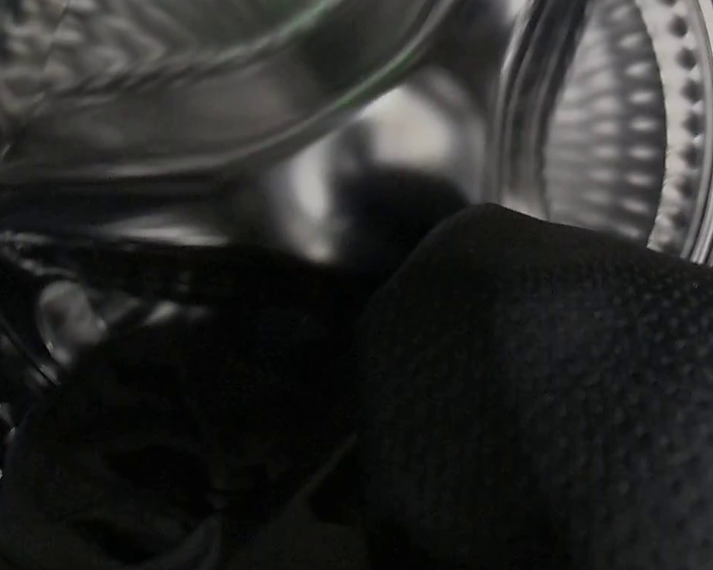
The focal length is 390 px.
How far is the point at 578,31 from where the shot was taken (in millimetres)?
128

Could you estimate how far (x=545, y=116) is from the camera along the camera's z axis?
0.443 ft

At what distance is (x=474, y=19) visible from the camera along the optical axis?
11.9 centimetres

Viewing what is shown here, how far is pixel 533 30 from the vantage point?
0.399ft

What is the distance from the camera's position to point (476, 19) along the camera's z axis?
0.119m

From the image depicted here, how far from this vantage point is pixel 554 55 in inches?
5.03

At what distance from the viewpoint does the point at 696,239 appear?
0.678 feet

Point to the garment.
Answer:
[646, 414]

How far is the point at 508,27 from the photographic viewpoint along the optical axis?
0.393 ft
